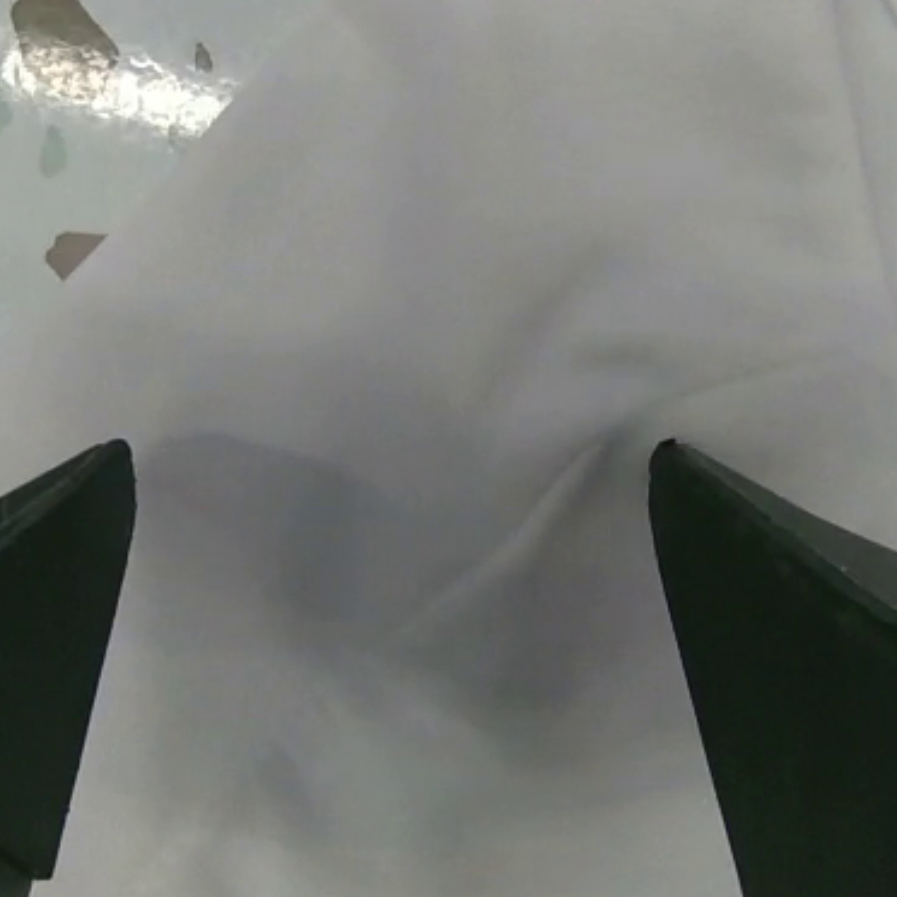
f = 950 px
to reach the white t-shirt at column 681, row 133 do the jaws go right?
yes
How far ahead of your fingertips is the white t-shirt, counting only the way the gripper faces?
41 mm
